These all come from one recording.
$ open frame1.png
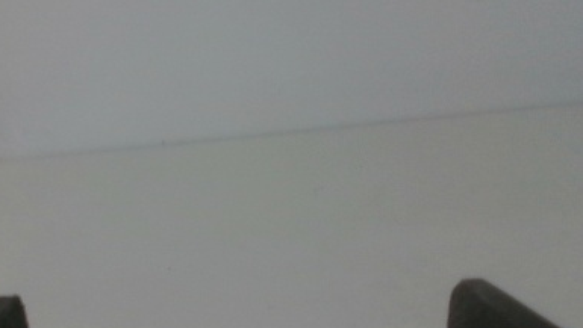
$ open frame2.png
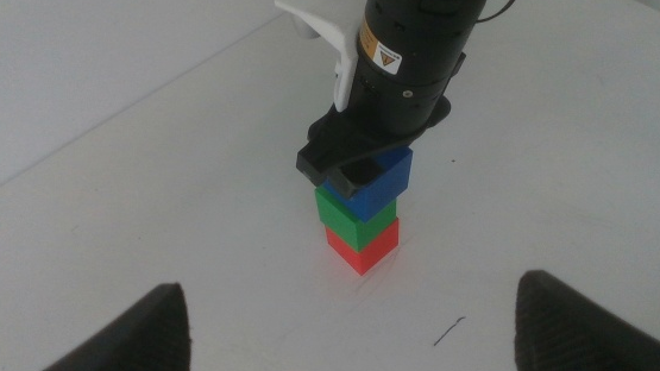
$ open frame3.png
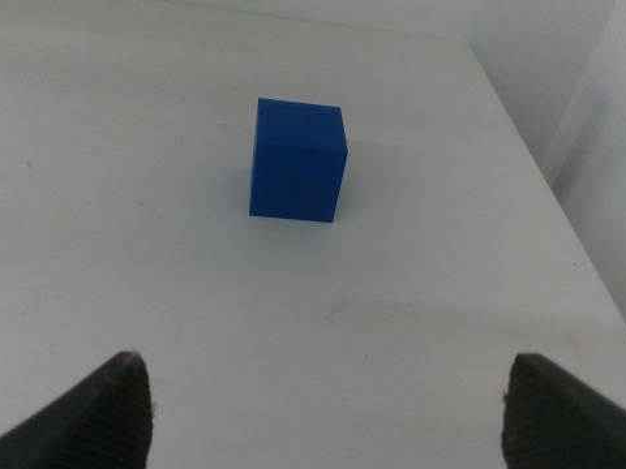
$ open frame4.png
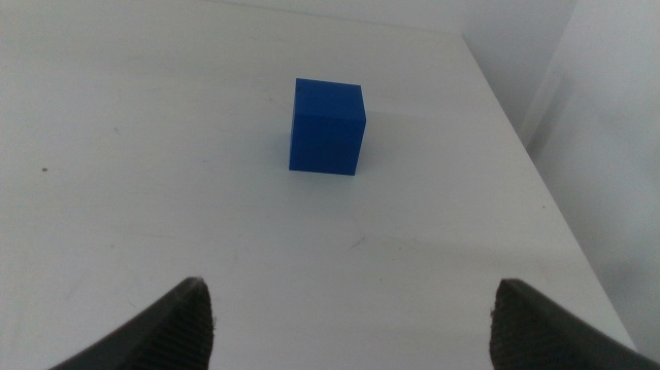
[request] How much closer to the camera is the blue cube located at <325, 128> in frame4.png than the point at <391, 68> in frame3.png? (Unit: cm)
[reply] 21.4 centimetres
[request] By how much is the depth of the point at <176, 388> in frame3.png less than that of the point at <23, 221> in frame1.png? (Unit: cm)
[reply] 28.7 centimetres
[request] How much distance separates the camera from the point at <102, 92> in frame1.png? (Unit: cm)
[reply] 61.1 centimetres
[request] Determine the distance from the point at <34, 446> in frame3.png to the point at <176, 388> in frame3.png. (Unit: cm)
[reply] 17.4 centimetres
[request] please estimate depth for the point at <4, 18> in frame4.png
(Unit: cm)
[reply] 44.0 centimetres
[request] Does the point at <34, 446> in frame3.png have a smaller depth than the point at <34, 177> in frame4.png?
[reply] yep
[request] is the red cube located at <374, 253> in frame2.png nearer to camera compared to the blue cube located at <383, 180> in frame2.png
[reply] nope
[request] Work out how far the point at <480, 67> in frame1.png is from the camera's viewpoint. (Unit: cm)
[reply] 66.4 centimetres
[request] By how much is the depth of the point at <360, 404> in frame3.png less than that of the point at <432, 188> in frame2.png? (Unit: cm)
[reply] 31.7 centimetres
